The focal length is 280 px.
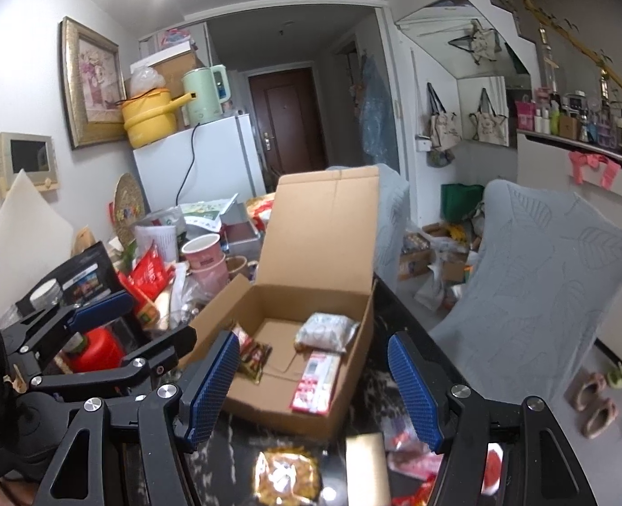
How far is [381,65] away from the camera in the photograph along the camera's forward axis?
65.34 inches

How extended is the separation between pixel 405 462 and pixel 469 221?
2033 millimetres

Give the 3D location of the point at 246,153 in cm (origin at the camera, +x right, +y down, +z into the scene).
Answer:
(-26.0, -39.6, 103.4)

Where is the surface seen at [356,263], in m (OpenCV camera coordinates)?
(0.078, 0.017, 0.467)

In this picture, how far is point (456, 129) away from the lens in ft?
5.971

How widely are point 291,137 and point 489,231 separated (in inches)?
138.19

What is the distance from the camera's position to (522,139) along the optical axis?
1139mm

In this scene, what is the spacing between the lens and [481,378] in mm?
540

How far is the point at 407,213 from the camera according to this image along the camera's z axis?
68.1 cm

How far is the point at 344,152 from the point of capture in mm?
3289

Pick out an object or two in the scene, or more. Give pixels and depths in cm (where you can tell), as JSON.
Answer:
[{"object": "dark red packet", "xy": [253, 359], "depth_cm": 43.2}, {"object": "grey-covered chair", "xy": [544, 305], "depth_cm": 43.6}, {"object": "silver-white packet", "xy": [327, 332], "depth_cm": 42.9}, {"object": "open cardboard box", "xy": [275, 410]}, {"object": "red-and-white packet", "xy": [315, 381], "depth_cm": 38.6}]

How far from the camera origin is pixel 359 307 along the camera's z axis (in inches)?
18.19

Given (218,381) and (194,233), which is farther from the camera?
(194,233)

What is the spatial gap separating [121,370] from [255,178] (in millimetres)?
1059

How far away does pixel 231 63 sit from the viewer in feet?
8.669

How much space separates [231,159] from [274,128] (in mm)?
2877

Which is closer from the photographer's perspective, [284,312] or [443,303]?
[284,312]

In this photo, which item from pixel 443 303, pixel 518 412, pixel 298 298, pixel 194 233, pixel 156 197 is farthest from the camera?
pixel 443 303
